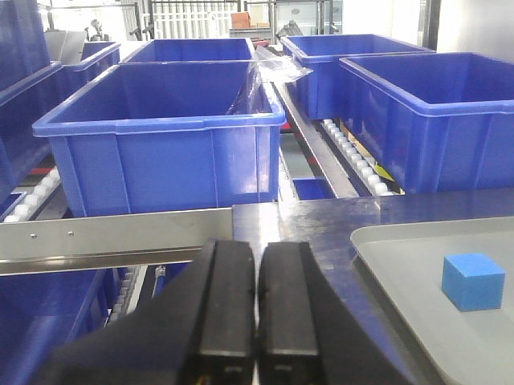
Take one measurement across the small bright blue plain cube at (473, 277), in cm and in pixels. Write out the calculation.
Actual size: about 4.8 cm
Edges: (473, 253), (473, 310)
Apparent size = 310 - 253 = 57 px
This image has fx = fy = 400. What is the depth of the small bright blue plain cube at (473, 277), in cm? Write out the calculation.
Distance from the camera = focal length * actual size / apparent size = 400 * 4.8 / 57 = 33.7 cm
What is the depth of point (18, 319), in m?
1.056
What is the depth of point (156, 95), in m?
0.974
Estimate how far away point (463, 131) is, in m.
0.592
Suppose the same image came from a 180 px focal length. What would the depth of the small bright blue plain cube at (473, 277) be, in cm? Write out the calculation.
Distance from the camera = focal length * actual size / apparent size = 180 * 4.8 / 57 = 15.2 cm
